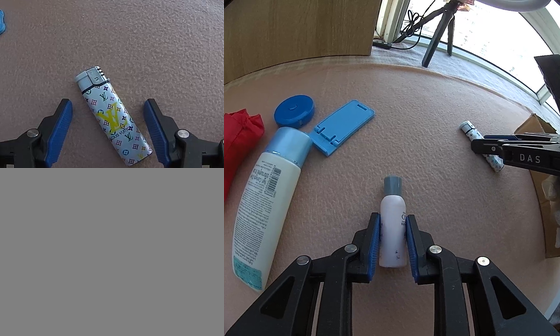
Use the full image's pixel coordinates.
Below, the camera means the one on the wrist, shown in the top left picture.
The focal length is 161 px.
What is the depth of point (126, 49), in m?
0.141
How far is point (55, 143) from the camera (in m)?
0.078
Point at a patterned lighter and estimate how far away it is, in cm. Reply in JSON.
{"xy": [114, 117], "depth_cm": 11.1}
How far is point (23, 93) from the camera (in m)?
0.130
